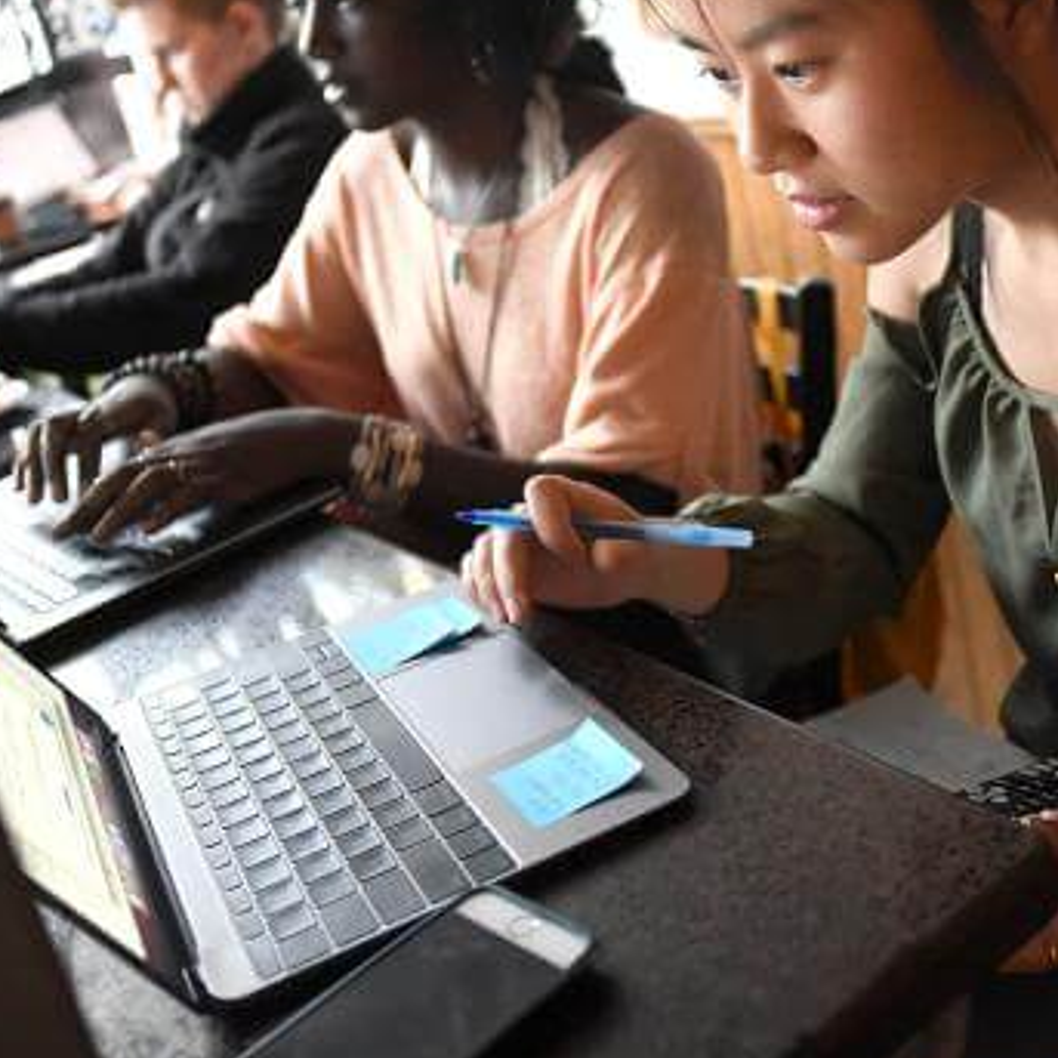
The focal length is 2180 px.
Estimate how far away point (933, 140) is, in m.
1.015
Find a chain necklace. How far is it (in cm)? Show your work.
Pixel: (458, 266)
Endpoints: (467, 442), (541, 75)
Size in pixels = √((541 − 467)² + (442 − 75)²) = 374 px
Physical size ≈ 26.3 cm
Distance = focal length × physical size / size in pixels = 2180 × 26.3 / 374 = 153.3 cm
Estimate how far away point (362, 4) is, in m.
1.507
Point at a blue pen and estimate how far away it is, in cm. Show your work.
Pixel: (627, 529)
Endpoints: (458, 516), (751, 538)
Size in pixels = √((751 − 458)² + (538 − 516)²) = 294 px
Physical size ≈ 14.0 cm
Distance = focal length × physical size / size in pixels = 2180 × 14.0 / 294 = 103.8 cm
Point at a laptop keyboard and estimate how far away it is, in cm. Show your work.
Pixel: (316, 806)
Endpoints: (192, 683), (427, 908)
Size in pixels = √((427 − 192)² + (908 − 683)²) = 325 px
Physical size ≈ 13.7 cm
Distance = focal length × physical size / size in pixels = 2180 × 13.7 / 325 = 91.9 cm
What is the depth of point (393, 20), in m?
1.510
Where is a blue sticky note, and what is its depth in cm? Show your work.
Pixel: (569, 775)
Endpoints: (507, 797), (630, 754)
Size in pixels = √((630 − 507)² + (797 − 754)²) = 130 px
Physical size ≈ 5.4 cm
Distance = focal length × physical size / size in pixels = 2180 × 5.4 / 130 = 90.6 cm
